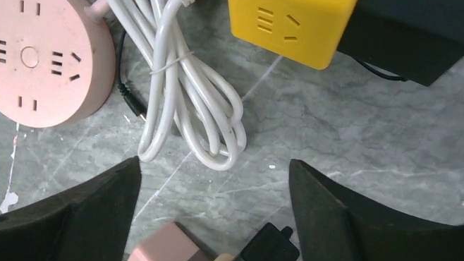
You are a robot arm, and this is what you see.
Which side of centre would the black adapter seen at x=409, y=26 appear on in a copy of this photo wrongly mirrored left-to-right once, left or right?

left

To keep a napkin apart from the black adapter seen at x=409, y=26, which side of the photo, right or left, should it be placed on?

left

